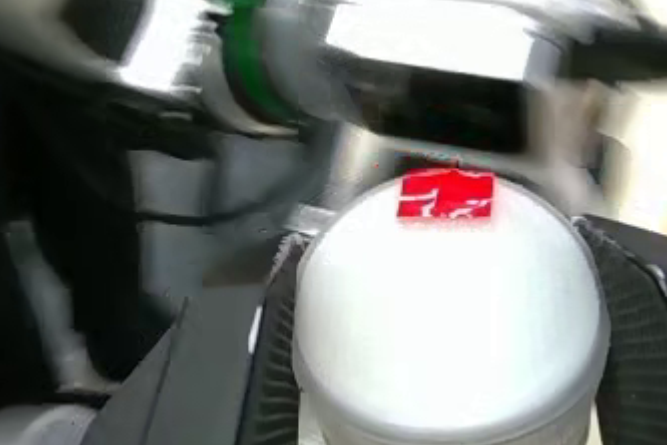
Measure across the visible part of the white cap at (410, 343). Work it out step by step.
True size ≈ 3.3 cm
Edges: (295, 333), (604, 362)
Size in the image = √((604 − 295)² + (362 − 333)²) = 310 px
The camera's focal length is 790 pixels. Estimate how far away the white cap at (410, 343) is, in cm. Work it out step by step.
Depth = focal length × true size / size in the image = 790 × 3.3 / 310 = 8.4 cm
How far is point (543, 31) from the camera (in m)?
0.17
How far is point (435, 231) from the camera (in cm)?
9.2
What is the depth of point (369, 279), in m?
0.09
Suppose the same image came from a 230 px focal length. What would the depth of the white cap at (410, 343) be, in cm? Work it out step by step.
Depth = focal length × true size / size in the image = 230 × 3.3 / 310 = 2.4 cm
